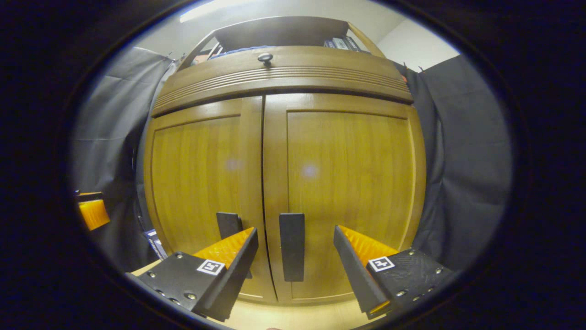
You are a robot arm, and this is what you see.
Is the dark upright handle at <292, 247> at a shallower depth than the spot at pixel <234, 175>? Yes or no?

yes

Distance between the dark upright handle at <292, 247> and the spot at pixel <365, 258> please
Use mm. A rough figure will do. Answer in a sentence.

Going straight from the dark upright handle at <292, 247> to the spot at pixel <365, 258> covers 116 mm.

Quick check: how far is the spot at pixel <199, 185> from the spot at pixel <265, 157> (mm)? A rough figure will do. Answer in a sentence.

The estimated distance from the spot at pixel <265, 157> to the spot at pixel <199, 185> is 129 mm.

